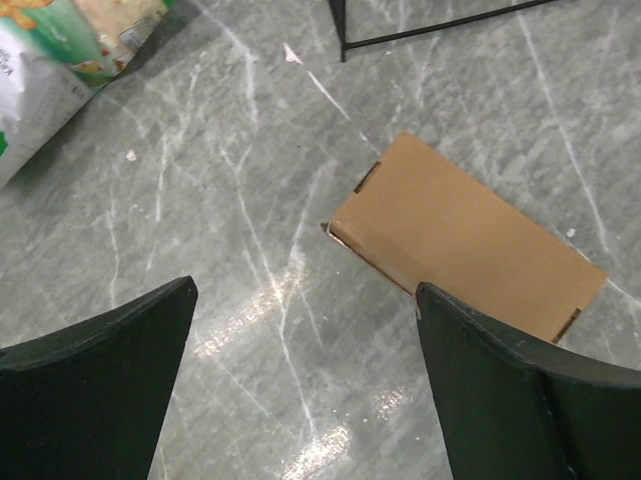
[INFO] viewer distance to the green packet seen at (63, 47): 29.0 cm
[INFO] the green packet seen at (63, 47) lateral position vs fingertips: left: 18.8 cm
